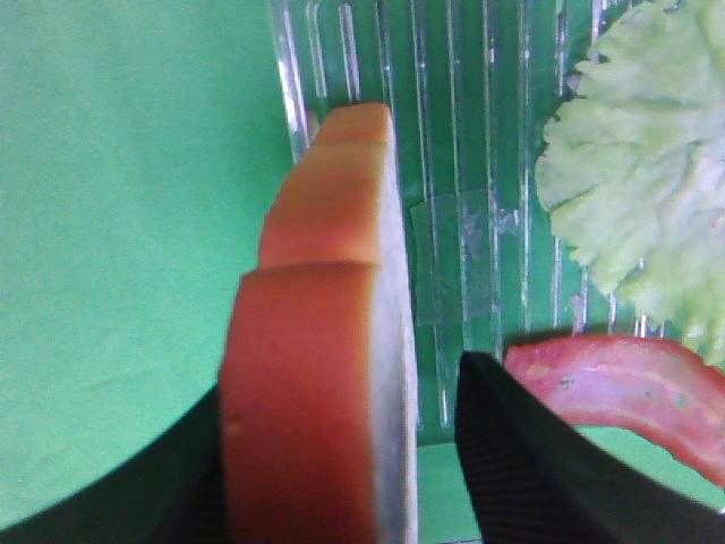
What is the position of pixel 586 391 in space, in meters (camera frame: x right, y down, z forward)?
(0.088, 0.057, 0.221)

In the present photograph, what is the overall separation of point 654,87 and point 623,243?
5.2 centimetres

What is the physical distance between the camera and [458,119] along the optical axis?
185 millimetres

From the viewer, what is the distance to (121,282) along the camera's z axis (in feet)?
0.66

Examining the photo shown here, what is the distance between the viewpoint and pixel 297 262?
0.260ft

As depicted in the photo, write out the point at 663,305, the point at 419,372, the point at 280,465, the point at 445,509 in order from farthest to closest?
1. the point at 445,509
2. the point at 419,372
3. the point at 663,305
4. the point at 280,465

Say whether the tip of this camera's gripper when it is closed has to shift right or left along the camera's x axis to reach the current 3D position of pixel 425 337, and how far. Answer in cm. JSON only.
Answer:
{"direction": "right", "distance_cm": 2.5}

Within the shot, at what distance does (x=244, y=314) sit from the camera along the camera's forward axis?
0.237 feet

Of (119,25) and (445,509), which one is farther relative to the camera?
(445,509)

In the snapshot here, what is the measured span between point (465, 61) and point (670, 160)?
71 mm

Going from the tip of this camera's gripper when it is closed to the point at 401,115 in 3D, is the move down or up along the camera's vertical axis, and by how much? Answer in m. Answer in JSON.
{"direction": "up", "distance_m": 0.075}

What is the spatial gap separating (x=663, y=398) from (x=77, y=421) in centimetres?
22.4

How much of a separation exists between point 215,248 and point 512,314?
0.368 ft

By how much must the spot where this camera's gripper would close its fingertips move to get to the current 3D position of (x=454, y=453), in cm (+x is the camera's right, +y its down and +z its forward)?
(4.0, 5.5, 11.4)

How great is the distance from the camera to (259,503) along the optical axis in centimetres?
6.9

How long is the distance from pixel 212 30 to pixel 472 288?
4.89 inches

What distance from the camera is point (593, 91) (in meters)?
0.18

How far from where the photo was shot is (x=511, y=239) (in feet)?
0.66

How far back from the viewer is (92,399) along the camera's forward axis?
218 mm

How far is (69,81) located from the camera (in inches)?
6.89

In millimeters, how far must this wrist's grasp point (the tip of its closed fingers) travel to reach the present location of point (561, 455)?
51

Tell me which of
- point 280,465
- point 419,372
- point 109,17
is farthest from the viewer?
point 419,372

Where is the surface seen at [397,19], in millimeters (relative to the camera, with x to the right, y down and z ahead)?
(11, -70, 173)

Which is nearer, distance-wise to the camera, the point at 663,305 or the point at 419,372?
the point at 663,305

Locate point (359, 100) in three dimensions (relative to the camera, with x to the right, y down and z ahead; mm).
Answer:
(0, -47, 181)

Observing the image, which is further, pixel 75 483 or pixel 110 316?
pixel 75 483

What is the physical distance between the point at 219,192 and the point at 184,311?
4.8 centimetres
